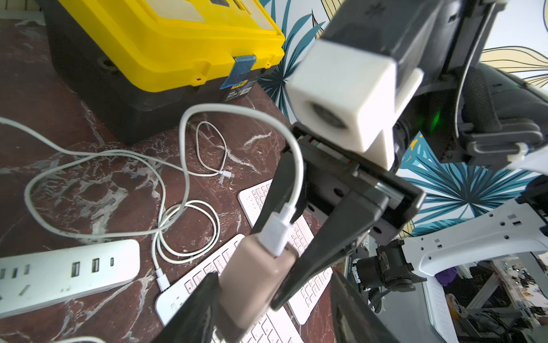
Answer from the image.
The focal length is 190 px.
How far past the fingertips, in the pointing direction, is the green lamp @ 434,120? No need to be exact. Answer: Approximately 0.11 meters
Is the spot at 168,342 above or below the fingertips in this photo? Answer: Below
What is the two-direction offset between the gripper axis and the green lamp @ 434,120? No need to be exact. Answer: Right: 0.14 meters; up: 0.05 meters
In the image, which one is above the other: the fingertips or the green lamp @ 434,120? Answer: The green lamp @ 434,120
